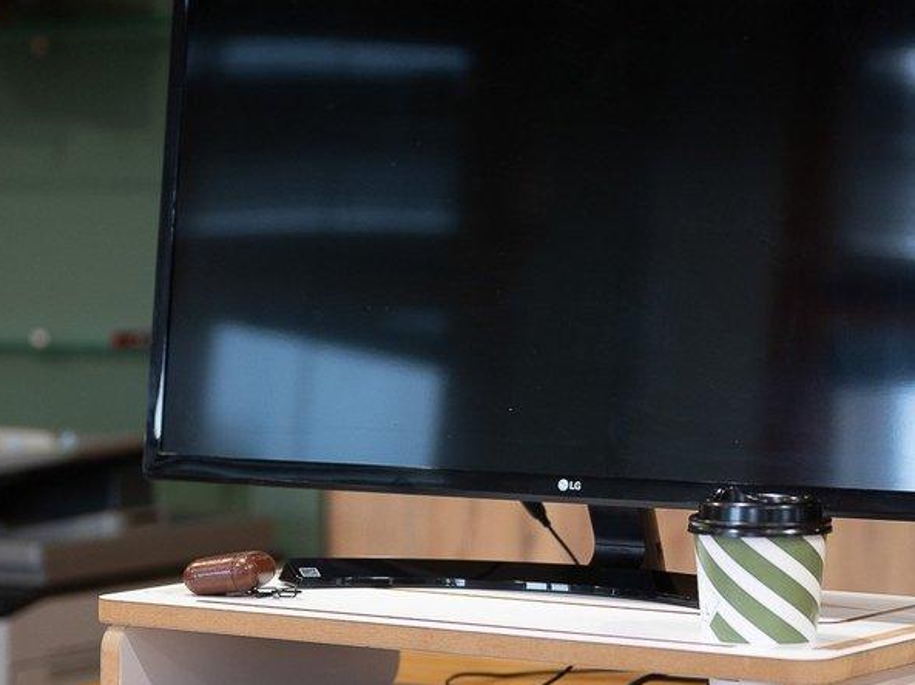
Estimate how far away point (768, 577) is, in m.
1.312
